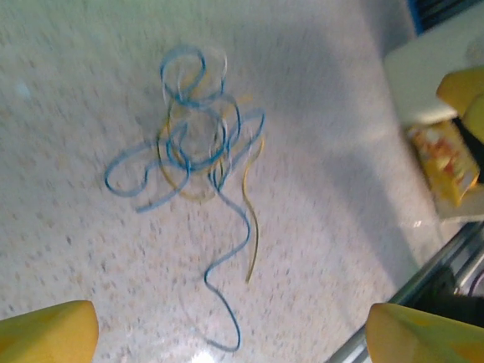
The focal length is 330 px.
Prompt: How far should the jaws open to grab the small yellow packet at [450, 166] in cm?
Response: Around 7.1 centimetres

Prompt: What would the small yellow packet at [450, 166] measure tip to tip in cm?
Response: Around 11.0 centimetres

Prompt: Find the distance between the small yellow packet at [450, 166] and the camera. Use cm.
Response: Around 46.3 centimetres

